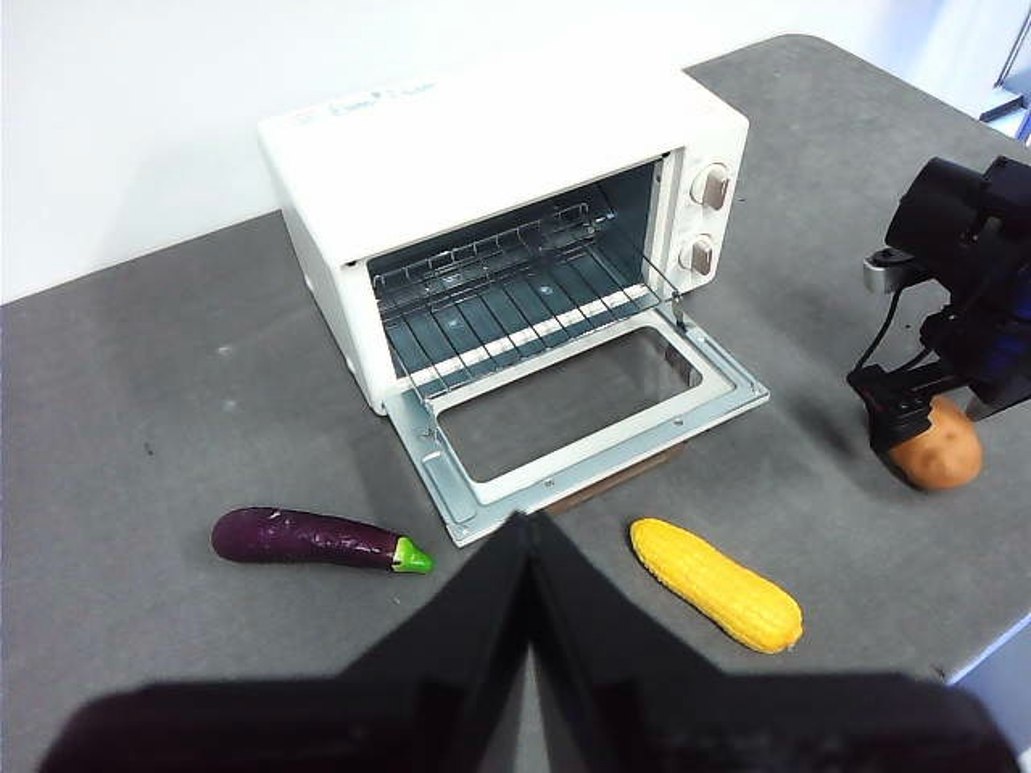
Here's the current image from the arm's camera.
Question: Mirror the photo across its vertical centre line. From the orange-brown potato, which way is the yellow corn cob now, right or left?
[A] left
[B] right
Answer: B

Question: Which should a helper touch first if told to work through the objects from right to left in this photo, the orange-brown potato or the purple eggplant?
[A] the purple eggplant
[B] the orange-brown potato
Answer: B

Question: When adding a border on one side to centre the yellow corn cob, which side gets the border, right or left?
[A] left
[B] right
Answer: B

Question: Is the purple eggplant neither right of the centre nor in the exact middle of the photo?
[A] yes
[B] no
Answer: A

